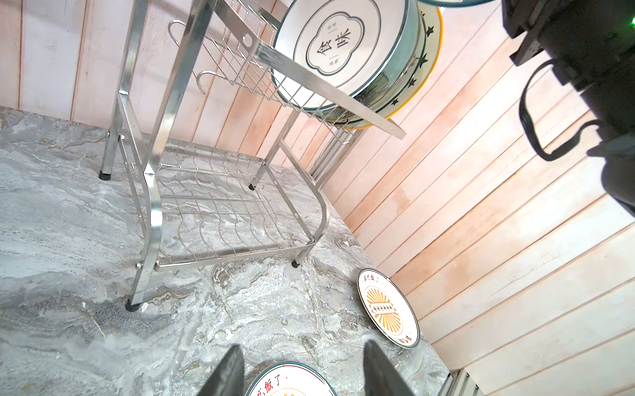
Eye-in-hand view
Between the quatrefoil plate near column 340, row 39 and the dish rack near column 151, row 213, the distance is 0.313 meters.
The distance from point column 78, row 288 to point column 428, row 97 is 0.860 meters.
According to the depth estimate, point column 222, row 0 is 0.196 meters from the camera.
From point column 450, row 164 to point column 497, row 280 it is 0.299 meters.
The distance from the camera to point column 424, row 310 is 0.732 meters.
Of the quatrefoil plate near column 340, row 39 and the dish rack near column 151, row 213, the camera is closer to the dish rack.
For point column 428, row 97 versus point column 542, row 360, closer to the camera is point column 542, row 360.
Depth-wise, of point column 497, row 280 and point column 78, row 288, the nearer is point column 78, row 288.
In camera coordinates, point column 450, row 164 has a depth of 0.723 meters.
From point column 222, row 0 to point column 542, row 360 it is 0.849 meters.
